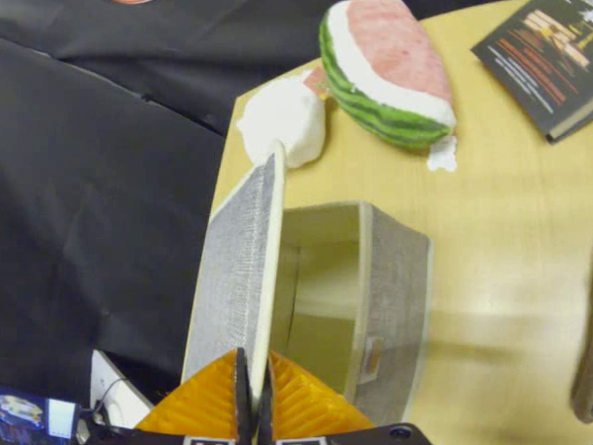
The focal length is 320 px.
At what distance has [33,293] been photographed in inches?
27.39

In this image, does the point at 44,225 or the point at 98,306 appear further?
the point at 98,306

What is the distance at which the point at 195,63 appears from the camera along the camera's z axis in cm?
71.3

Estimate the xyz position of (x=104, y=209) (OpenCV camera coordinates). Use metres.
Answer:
(-0.574, -0.041, 0.829)

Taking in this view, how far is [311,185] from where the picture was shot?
1.683 ft

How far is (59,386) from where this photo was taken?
741 mm

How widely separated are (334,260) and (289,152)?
19.0cm

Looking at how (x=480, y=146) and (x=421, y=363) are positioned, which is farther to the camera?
(x=480, y=146)

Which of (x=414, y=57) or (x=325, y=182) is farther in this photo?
(x=325, y=182)

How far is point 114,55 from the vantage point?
2.155ft

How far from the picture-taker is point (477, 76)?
13.84 inches

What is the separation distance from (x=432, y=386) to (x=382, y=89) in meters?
0.378

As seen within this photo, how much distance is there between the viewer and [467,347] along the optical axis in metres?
0.277

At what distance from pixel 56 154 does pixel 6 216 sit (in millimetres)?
265

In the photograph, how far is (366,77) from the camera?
31.9 cm

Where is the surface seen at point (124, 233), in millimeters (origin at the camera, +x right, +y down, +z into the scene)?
(-529, 42, 885)

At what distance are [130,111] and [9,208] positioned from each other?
1.672ft
